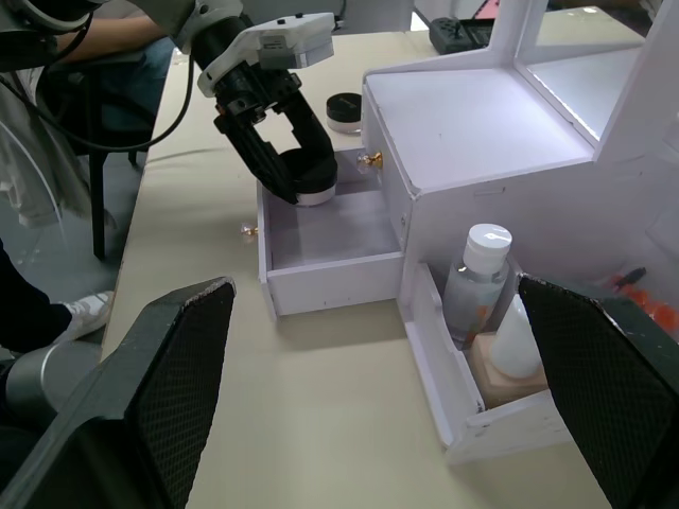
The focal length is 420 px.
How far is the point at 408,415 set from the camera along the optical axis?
0.28 m

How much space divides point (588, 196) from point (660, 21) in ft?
0.34

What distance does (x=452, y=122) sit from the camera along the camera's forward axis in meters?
0.29

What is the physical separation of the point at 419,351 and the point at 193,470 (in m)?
0.24

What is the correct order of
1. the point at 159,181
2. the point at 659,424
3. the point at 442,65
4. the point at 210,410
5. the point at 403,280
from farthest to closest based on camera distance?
1. the point at 159,181
2. the point at 442,65
3. the point at 403,280
4. the point at 210,410
5. the point at 659,424

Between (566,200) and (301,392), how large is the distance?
0.21m

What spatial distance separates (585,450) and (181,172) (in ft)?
1.50

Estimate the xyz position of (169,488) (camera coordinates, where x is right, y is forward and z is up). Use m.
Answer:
(-0.028, 0.066, -0.038)

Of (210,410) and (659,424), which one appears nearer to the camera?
(659,424)

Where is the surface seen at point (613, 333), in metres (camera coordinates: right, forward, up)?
(0.045, 0.069, -0.014)

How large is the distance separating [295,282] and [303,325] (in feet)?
0.14

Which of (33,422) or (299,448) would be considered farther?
(33,422)

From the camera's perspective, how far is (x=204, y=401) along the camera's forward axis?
0.08 m

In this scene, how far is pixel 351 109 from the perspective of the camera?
499mm

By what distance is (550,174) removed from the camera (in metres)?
0.24

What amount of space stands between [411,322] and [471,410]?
0.329 feet

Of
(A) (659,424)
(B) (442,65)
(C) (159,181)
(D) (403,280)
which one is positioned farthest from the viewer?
(C) (159,181)

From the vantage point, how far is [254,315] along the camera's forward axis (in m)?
0.33

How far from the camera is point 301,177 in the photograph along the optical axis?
13.37 inches

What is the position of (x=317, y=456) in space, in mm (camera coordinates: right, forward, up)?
(-15, 258, -127)

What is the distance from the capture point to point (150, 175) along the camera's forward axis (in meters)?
0.46

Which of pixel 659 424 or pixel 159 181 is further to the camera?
pixel 159 181

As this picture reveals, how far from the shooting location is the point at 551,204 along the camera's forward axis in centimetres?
26.4
